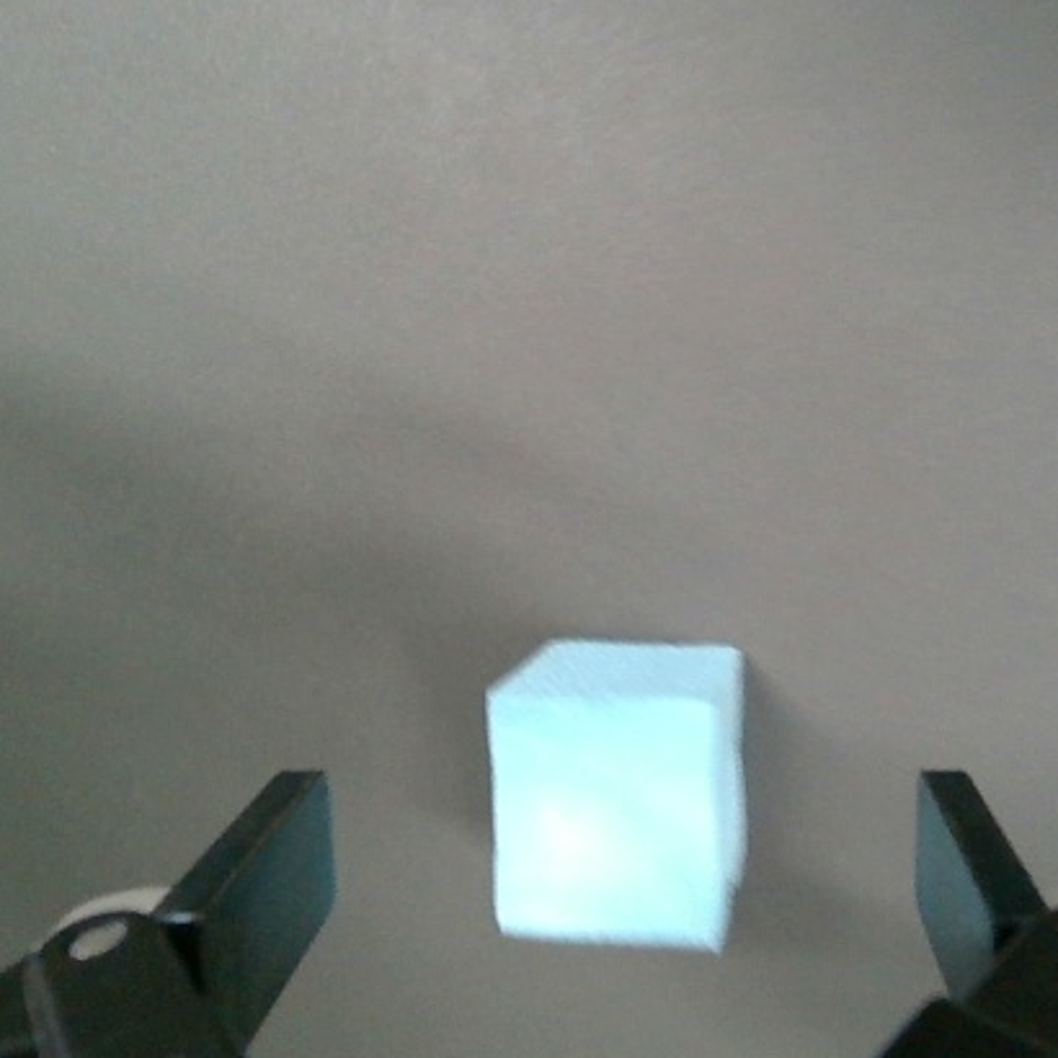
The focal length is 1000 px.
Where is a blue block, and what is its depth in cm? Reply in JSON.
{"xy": [615, 793], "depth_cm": 24.1}
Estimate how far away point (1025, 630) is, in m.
0.291
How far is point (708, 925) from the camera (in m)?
0.239
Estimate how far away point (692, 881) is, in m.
0.239
